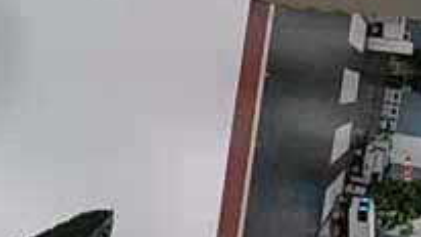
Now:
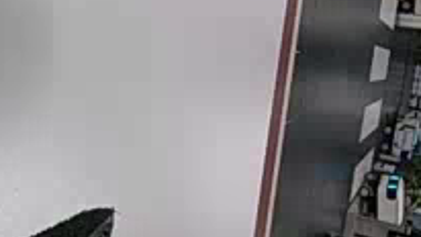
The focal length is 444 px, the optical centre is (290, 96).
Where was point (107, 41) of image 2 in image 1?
[59, 67]
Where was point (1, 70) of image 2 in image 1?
out of view
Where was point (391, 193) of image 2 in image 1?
[362, 215]
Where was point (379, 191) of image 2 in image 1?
[350, 213]
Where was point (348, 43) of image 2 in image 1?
[317, 67]
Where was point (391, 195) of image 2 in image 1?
[362, 217]
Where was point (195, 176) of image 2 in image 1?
[150, 199]
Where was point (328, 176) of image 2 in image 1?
[299, 200]
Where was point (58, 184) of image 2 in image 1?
[6, 208]
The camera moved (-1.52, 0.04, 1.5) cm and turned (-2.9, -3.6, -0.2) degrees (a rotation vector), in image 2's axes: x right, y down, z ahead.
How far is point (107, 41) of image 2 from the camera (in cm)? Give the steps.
Match in image 1: (59, 67)
Lens distortion: small
With the camera's turn undone = (59, 67) rotated by (2.9, 3.6, 0.2) degrees = (93, 45)
Shift in x = 93 - 107 = -14 px
Pixels from centre = 93 - 290 = -197 px
Depth = (focal length · move right - pixels from centre · move ahead) / shift = (444 · (-1.52) - (-197) · 1.5) / (-14) = (-674.88 - (-295.5)) / (-14) = -379.38 / (-14) = 27.1 cm
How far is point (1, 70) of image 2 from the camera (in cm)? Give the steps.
Match in image 1: out of view, so can't triangulate
Estimated depth ≈ 20.0 cm
